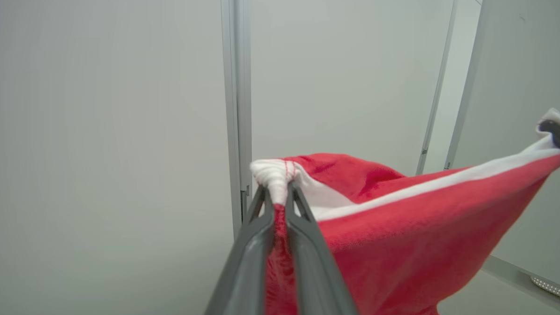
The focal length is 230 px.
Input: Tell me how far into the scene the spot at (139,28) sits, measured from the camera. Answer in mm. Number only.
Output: 434
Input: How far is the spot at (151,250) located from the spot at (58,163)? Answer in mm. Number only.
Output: 269
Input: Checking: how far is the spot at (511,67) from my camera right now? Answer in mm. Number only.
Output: 728
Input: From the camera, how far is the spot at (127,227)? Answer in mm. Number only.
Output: 500
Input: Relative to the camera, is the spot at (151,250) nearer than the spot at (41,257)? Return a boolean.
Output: false
